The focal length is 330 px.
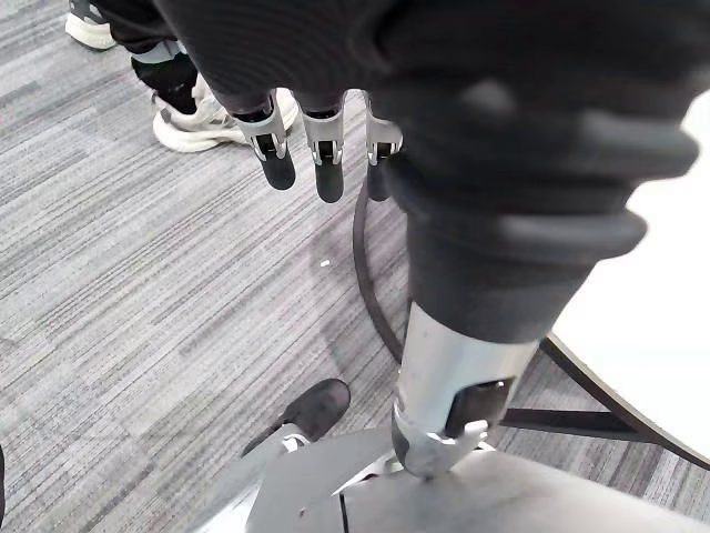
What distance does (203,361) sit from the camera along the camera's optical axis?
523 millimetres

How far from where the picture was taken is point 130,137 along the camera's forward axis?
63.4cm

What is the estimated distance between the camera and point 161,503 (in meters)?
0.458

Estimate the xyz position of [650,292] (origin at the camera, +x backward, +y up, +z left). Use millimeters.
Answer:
(-263, -12, -224)

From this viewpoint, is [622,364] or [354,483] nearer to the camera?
[354,483]

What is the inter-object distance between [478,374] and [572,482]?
5.7 centimetres

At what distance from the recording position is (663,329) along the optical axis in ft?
0.839

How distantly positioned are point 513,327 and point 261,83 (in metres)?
0.077

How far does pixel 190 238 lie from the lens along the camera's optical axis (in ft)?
1.925

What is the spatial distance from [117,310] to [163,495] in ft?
0.925

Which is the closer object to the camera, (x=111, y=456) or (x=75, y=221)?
(x=111, y=456)

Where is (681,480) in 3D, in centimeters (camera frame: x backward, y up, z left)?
(-60.3, -37.1, -57.9)

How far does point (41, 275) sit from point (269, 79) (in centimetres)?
66.8

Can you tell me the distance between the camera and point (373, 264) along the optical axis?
24.72 inches

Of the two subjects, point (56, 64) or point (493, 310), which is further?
point (56, 64)

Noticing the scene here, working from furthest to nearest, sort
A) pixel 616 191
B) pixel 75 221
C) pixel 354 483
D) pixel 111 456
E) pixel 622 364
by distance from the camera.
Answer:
pixel 75 221 > pixel 111 456 > pixel 622 364 > pixel 354 483 > pixel 616 191

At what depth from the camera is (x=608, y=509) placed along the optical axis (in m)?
0.082

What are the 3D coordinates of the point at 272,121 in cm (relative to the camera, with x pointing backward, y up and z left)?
(-14.7, 6.8, 4.1)

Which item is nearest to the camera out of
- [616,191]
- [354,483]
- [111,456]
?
[616,191]

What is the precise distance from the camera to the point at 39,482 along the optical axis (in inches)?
17.53

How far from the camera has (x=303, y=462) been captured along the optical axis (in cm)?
17.9

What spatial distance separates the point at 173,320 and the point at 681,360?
2.020ft

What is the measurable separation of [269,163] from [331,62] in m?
0.118
